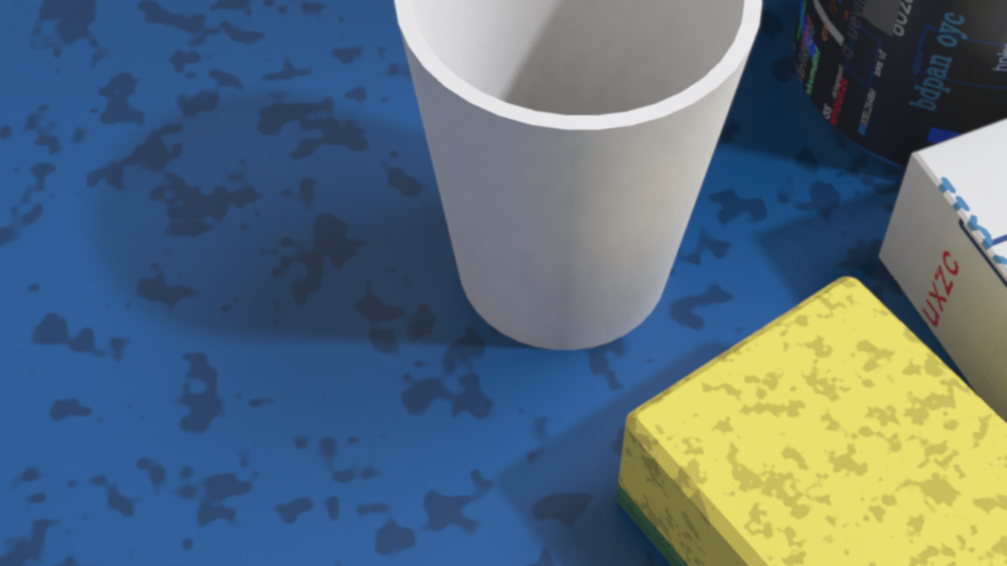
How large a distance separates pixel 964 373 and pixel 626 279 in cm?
7.6

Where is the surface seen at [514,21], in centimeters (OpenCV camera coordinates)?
(0.2, -5.3, 33.1)

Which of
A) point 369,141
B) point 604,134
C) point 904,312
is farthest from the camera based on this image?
point 369,141

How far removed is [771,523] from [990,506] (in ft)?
0.13

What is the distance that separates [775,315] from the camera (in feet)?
1.15

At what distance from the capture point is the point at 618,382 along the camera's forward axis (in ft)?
1.12

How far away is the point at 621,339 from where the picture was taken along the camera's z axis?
1.142ft

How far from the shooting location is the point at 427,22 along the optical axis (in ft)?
1.00

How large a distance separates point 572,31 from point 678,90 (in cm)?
2.5

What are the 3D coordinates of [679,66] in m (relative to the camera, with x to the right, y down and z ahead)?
(0.035, -0.043, 0.327)

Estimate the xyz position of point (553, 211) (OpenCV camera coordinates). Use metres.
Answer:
(0.009, -0.013, 0.297)

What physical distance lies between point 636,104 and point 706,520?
96mm

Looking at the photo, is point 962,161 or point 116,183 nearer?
point 962,161

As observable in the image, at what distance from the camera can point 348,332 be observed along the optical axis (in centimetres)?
34.9

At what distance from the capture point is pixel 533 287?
1.063 feet

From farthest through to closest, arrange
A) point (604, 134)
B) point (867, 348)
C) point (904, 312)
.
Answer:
point (904, 312), point (867, 348), point (604, 134)

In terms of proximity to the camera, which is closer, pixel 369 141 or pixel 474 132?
pixel 474 132

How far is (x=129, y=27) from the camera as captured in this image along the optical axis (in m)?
0.40

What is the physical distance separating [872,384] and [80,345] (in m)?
0.16

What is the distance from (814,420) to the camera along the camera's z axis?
29.9 cm

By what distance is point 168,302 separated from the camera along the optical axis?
0.35 m

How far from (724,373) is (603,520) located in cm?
4.1
